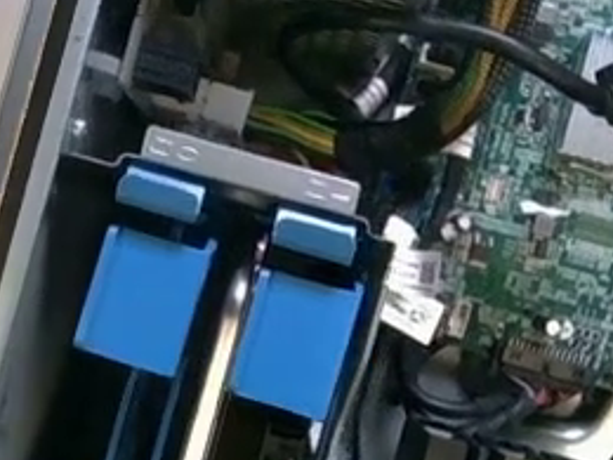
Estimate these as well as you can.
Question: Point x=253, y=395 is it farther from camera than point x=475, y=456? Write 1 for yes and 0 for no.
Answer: 0

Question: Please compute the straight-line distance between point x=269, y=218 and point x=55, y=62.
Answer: 54 mm.

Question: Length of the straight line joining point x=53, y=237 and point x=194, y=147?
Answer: 33 mm.

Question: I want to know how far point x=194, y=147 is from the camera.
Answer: 185 mm.

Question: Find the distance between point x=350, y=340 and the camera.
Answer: 189 mm.

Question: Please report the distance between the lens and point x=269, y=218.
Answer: 194 mm.

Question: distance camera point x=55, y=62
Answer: 171 mm.

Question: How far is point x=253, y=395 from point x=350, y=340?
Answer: 22 mm.

